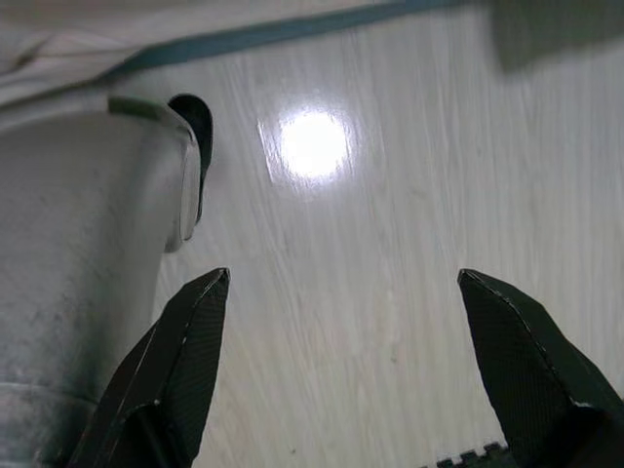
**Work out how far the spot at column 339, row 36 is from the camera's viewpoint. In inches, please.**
About 22.1 in.

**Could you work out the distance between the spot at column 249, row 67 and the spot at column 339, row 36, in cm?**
That's roughly 13.7 cm.

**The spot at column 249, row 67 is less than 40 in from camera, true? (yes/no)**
Yes.

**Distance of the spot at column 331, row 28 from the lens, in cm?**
Close to 55.6 cm.

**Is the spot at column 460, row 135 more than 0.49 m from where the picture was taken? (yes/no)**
Yes.

